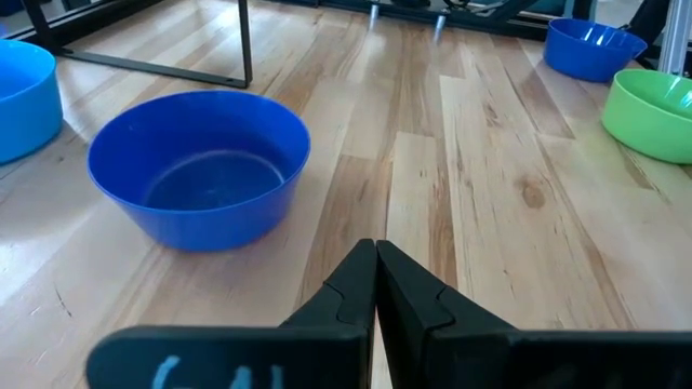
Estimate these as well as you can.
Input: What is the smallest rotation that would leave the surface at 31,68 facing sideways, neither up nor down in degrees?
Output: 18
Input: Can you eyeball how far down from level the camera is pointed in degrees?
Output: 43
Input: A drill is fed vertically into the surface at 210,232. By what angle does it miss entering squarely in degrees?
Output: 76
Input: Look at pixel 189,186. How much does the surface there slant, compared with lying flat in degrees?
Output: 3
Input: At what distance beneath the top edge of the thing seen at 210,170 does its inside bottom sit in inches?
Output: 1.7
